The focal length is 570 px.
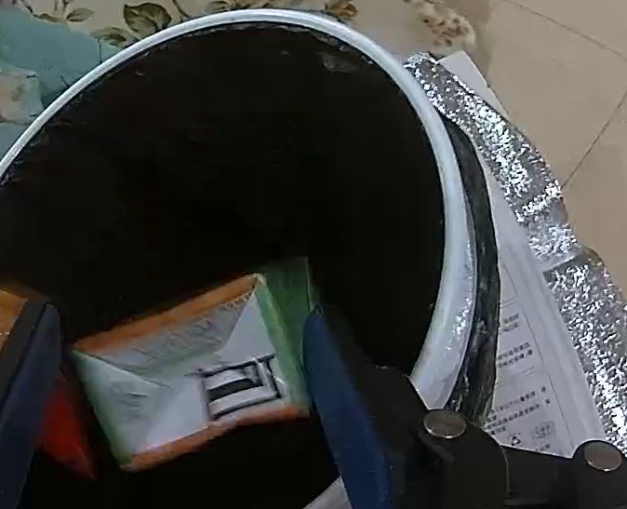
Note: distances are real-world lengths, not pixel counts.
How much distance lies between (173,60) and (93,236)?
9.3 centimetres

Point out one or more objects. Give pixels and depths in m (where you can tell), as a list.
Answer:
- white-rimmed black trash bin [442, 161]: 0.144 m
- green milk carton [200, 375]

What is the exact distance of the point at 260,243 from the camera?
11.46 inches

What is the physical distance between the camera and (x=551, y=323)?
35.0cm

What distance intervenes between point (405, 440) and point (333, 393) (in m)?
0.022

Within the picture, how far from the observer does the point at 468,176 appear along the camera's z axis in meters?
0.147

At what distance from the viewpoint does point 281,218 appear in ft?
0.909

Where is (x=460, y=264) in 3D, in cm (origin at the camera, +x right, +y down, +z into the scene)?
(3.5, 0.3, 13.2)

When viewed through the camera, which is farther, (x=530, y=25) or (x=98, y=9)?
(x=98, y=9)

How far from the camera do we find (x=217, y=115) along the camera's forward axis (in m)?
0.237

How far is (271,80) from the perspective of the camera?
0.706ft

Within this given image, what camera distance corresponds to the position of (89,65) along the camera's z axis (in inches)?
16.48

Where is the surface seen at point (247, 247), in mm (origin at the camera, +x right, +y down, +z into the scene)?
(-33, -3, 293)

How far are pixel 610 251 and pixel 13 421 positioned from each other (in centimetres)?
60.0

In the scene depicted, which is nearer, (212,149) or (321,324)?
(321,324)

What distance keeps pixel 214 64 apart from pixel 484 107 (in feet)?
0.991

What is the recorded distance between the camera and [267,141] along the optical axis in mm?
242

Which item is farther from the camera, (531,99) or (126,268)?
(531,99)
